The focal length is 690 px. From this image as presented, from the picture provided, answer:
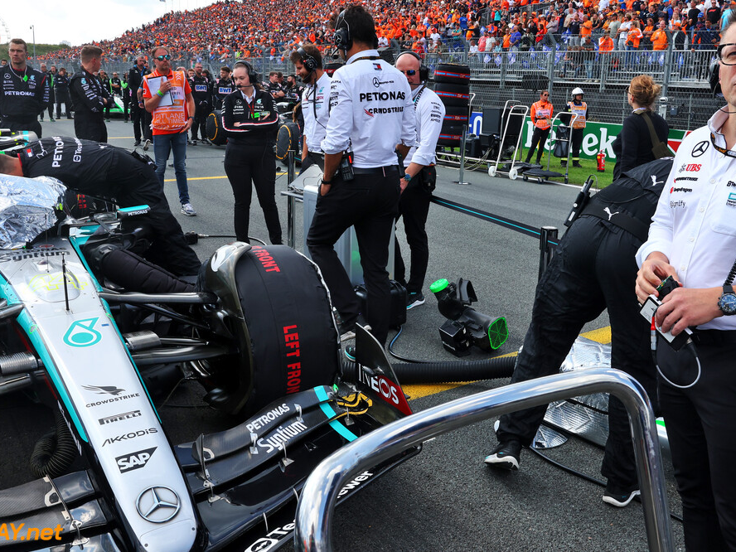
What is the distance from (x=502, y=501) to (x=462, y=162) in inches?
370

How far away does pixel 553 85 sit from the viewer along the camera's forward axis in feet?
59.7

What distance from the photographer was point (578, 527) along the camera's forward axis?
2639 mm

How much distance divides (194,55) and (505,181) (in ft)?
112

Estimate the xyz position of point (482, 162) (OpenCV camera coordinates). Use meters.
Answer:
(2.37, -2.35, 14.09)

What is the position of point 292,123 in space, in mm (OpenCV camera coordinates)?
(-1140, -2337, 10595)

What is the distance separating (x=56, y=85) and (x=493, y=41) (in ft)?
46.5

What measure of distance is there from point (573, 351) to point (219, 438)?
6.95ft

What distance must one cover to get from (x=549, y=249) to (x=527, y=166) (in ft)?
30.9

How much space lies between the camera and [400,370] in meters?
3.86

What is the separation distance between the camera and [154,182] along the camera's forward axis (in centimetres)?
516

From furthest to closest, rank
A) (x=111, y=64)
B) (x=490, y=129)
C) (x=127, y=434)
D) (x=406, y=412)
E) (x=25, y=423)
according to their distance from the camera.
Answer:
(x=111, y=64) → (x=490, y=129) → (x=25, y=423) → (x=406, y=412) → (x=127, y=434)

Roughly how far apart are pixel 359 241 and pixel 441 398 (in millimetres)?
1093

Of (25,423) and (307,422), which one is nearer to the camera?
(307,422)

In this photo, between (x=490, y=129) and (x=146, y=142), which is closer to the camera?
(x=146, y=142)

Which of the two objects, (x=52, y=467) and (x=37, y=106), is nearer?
(x=52, y=467)

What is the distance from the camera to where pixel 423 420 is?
1.26 meters

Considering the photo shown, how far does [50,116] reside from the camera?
20.3m

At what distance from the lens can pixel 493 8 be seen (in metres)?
26.7

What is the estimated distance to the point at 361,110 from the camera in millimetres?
4022

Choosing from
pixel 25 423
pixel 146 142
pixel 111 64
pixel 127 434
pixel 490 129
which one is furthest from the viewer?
pixel 111 64

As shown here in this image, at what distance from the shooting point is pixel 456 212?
9.15 meters

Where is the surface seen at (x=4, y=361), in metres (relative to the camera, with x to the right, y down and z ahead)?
(-1.36, 0.32, 2.64)
